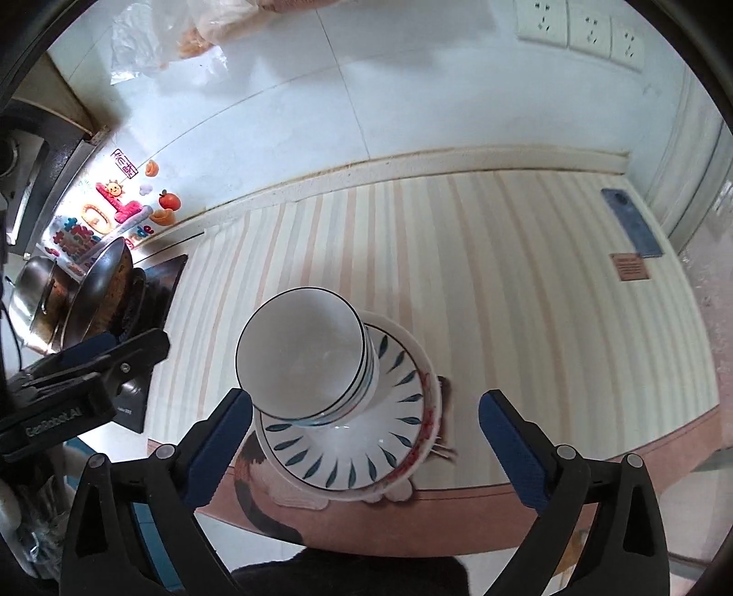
The leaf-patterned plates near <347, 458> — depth in centimeters? Spell it out.
Answer: Twenty-six centimetres.
The spot at <166, 180> closer than 30 centimetres to the lens?
Answer: No.
Has the white bowls near <304, 358> got more than 40 centimetres of space between it and the camera?
Answer: No.
In this picture, how far from the camera is the spot at <484, 319> in centimeters? Spell it out.
Answer: Thirty-one centimetres.
